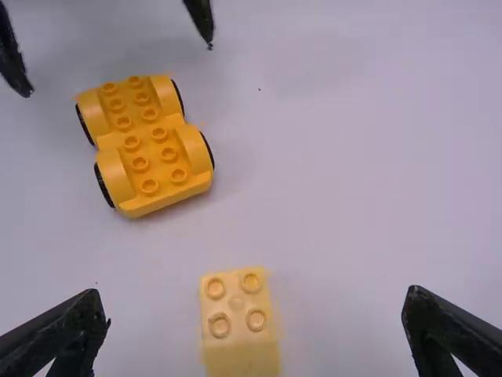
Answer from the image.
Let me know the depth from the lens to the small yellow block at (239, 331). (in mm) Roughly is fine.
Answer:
Depth: 127mm.
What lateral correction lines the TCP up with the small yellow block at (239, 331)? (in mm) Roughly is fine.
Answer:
Maybe 6mm left.
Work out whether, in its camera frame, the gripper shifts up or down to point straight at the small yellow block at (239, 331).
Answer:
Head down to aim at the small yellow block at (239, 331).
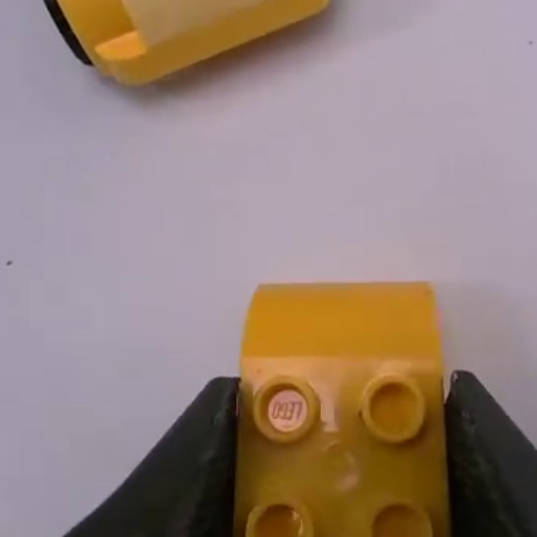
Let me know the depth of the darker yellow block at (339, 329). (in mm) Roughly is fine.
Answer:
Depth: 88mm.
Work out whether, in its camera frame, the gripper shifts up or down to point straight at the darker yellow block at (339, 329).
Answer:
Head up to aim at the darker yellow block at (339, 329).
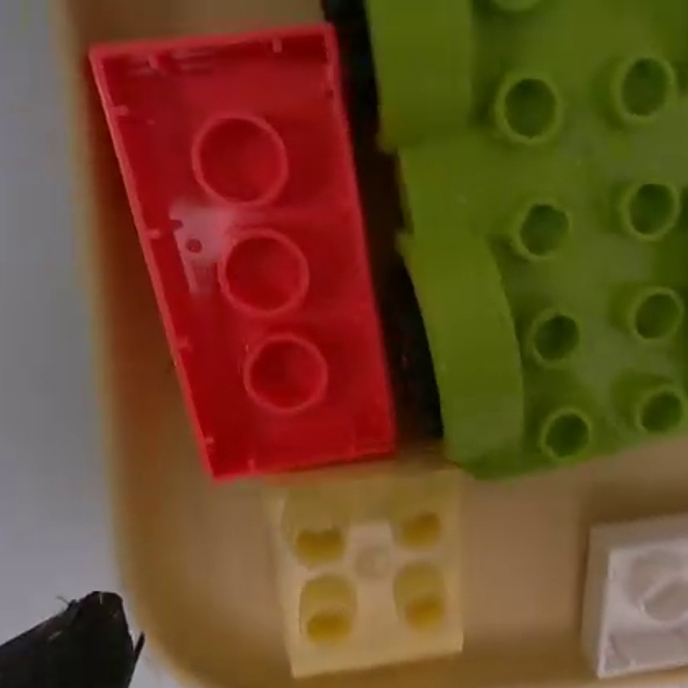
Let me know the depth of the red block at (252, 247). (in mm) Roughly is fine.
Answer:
Depth: 94mm.
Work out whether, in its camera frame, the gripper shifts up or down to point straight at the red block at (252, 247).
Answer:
Head up to aim at the red block at (252, 247).
